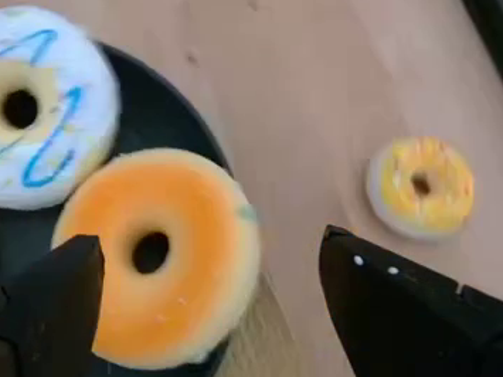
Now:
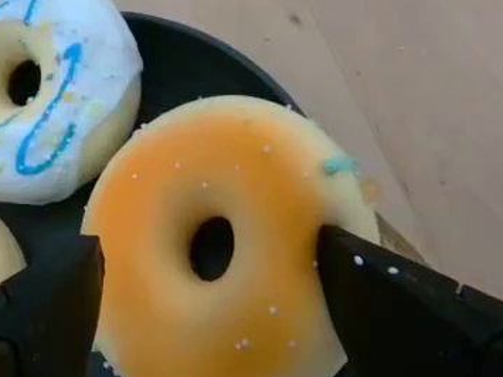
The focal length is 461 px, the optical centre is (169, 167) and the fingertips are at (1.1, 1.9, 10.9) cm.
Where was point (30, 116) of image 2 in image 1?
[36, 141]
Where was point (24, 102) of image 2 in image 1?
[25, 127]
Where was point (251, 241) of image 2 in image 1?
[183, 254]
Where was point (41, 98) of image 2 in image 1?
[45, 126]
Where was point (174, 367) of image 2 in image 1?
[120, 330]
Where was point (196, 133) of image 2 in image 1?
[158, 174]
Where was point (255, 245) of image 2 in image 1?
[186, 257]
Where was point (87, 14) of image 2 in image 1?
[85, 64]
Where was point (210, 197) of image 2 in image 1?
[159, 221]
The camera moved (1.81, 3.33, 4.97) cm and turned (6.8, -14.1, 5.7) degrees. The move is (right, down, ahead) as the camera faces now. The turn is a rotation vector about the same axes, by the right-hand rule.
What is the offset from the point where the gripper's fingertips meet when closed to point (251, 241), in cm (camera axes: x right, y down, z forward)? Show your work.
In image 1: (183, 254)
Lens distortion: small
Without the rotation = (183, 254) rotated by (-6.8, 14.1, -5.7) degrees = (314, 310)
Parallax in y = 310 − 241 = 69 px
Pixels from centre = 310 − 167 = 143 px
Depth = (focal length × move down − pixels from centre × move ahead) ÷ parallax = (461 × 3.33 − 143 × 4.97) ÷ 69 = (1535.13 − 710.71) ÷ 69 = 824.42 ÷ 69 = 11.9 cm
Right of the camera = (x − centre x) × depth ÷ focal length = (251 − 169) × 11.9 ÷ 461 = 2.1 cm
Down from the camera = (y − centre y) × depth ÷ focal length = (241 − 167) × 11.9 ÷ 461 = 1.9 cm
From the fingertips = (right, down, depth) − fingertips = (2.1, 1.9, 11.9) − (1.1, 1.9, 10.9) = (1.0, 0.0, 1.0) cm
If I closed now, would that point be between the fingertips? maybe
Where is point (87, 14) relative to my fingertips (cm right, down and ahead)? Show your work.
In image 1: (85, 64)
Lens distortion: small
Without the rotation = (85, 64) rotated by (-6.8, 14.1, -5.7) degrees = (193, 125)
Parallax in y = 125 − 14 = 111 px
Pixels from centre = 125 − 167 = -42 px
Depth = (focal length × move down − pixels from centre × move ahead) ÷ parallax = (461 × 3.33 − (-42) × 4.97) ÷ 111 = (1535.13 − (-208.74)) ÷ 111 = 1743.87 ÷ 111 = 15.7 cm
Right of the camera = (x − centre x) × depth ÷ focal length = (87 − 169) × 15.7 ÷ 461 = -2.8 cm
Down from the camera = (y − centre y) × depth ÷ focal length = (14 − 167) × 15.7 ÷ 461 = -5.2 cm
From the fingertips = (right, down, depth) − fingertips = (-2.8, -5.2, 15.7) − (1.1, 1.9, 10.9) = (-3.9, -7.1, 4.8) cm
If I closed now, would that point be between the fingertips? no
